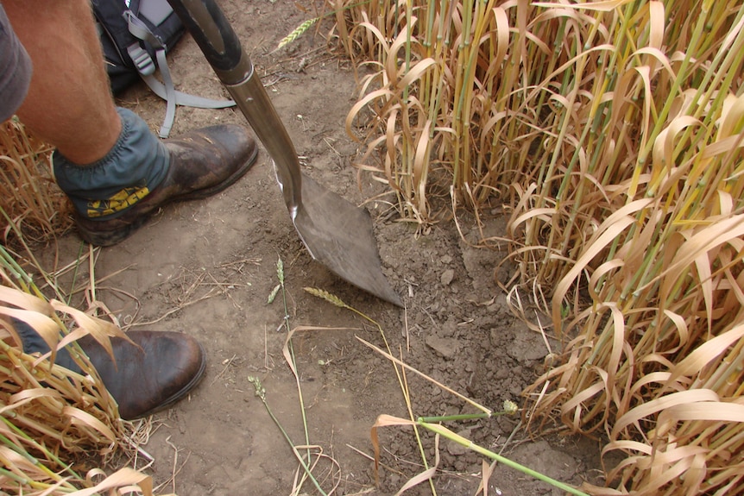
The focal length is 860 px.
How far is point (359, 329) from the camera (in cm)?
121.2
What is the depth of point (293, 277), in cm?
125.7
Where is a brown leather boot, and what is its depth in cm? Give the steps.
Location: (182, 179)
Edge pixels: (85, 240), (249, 136)
Apparent size = sqrt((249 - 85)^2 + (240 - 136)^2) = 194 px
Physical size: about 30.4 cm
Distance from the camera = focal length * physical size / apparent size = 860 * 30.4 / 194 = 134.8 cm
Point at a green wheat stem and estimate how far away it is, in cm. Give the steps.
Location: (292, 354)
Edge pixels: (280, 257), (309, 459)
Apparent size = sqrt((309 - 280)^2 + (459 - 257)^2) = 204 px
Physical size: about 29.3 cm
Distance from the camera = focal length * physical size / apparent size = 860 * 29.3 / 204 = 123.5 cm
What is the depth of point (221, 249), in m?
1.295
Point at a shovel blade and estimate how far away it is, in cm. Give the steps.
Location: (342, 240)
Edge pixels: (280, 183), (399, 305)
Apparent size = sqrt((399 - 280)^2 + (305 - 183)^2) = 170 px
Physical size: about 24.6 cm
Distance from the camera = focal length * physical size / apparent size = 860 * 24.6 / 170 = 124.4 cm
